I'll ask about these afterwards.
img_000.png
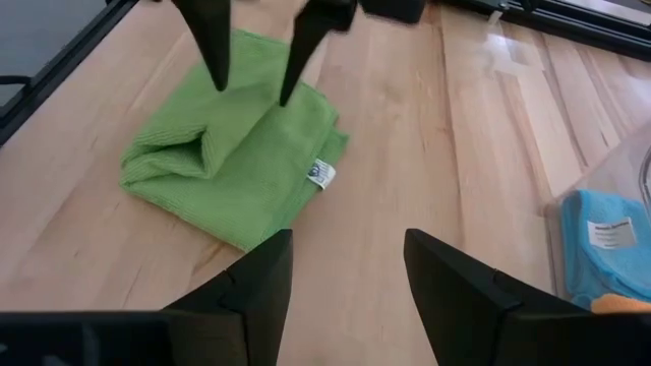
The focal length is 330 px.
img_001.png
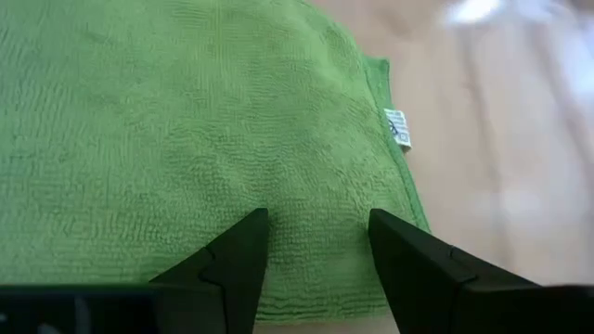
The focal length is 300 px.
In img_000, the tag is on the right.
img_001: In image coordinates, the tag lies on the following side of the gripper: right.
